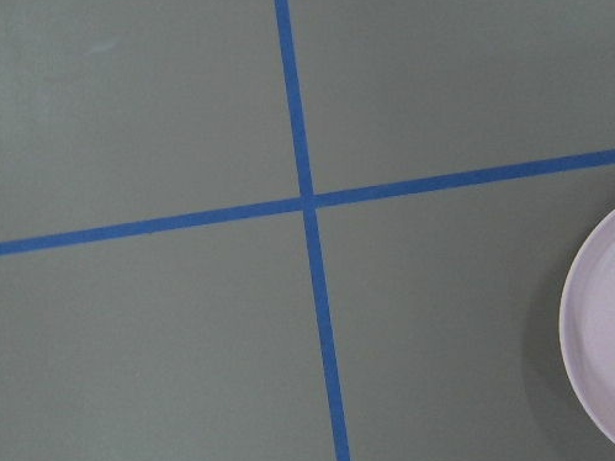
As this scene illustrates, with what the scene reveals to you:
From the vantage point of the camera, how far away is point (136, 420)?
430 millimetres

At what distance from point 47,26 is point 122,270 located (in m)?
0.201

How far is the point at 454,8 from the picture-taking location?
417mm

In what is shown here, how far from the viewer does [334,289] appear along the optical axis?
1.380 ft

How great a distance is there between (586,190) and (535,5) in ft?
0.450

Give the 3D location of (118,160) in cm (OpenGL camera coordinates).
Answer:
(-14.5, 5.4, -43.5)

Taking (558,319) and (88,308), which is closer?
(558,319)

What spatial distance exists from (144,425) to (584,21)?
0.436m

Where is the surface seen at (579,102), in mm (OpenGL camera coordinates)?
(193, 90, -410)

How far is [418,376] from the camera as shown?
0.415 metres

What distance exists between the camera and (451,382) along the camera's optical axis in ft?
1.355

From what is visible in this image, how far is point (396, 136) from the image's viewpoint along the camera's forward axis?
41.9 centimetres

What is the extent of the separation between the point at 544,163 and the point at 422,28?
5.14 inches

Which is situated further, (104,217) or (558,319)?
(104,217)

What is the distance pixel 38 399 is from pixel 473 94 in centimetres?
39.9

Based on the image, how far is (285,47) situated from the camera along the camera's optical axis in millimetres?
426

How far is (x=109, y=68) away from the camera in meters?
0.436

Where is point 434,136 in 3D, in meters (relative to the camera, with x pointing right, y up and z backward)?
(0.092, 0.068, -0.417)

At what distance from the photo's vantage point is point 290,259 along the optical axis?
42.3cm

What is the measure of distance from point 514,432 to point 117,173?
1.137 feet
